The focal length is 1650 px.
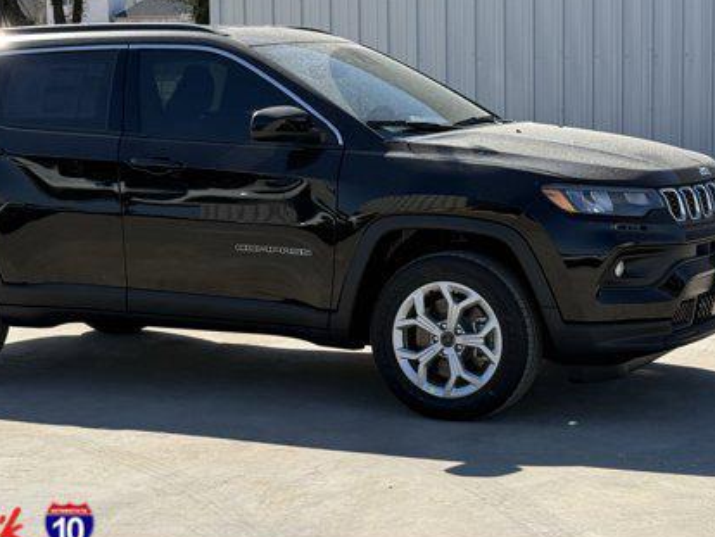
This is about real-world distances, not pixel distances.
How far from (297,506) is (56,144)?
272 centimetres

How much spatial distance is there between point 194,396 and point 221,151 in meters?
1.20

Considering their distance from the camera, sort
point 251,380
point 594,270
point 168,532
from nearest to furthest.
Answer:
1. point 168,532
2. point 594,270
3. point 251,380

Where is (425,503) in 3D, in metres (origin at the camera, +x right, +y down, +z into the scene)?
(0.24, 0.83, 5.87)

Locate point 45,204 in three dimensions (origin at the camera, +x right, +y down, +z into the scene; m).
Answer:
(-1.49, -0.30, 7.81)

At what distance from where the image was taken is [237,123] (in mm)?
7497

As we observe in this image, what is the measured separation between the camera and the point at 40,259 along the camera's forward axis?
7.84m

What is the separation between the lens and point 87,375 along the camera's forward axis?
27.5ft

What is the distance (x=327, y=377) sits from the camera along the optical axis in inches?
324

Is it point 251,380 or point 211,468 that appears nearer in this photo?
point 211,468

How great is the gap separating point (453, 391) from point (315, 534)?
1.65m

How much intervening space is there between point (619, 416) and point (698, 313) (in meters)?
0.57

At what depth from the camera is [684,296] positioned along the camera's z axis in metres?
6.95

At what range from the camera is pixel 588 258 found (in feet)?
22.3

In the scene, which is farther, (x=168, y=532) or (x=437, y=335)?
(x=437, y=335)

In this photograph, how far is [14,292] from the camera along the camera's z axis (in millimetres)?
7920

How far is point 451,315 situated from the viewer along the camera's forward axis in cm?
697

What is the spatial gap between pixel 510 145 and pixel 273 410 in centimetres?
160

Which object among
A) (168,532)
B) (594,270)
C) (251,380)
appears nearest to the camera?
(168,532)

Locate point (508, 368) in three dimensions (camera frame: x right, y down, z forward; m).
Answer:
(0.63, 0.42, 6.89)

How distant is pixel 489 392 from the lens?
6940 millimetres

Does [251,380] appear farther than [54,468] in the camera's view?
Yes

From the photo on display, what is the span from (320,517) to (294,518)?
9 cm
